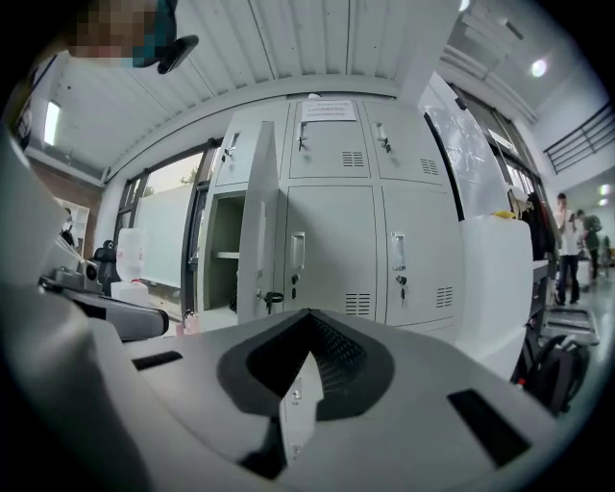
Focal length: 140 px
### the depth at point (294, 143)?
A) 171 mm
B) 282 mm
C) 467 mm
C)

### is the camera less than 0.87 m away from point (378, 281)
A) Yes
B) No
A)

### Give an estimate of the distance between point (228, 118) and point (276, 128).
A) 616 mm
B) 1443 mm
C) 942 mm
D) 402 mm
B)

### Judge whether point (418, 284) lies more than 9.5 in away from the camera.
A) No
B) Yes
B)

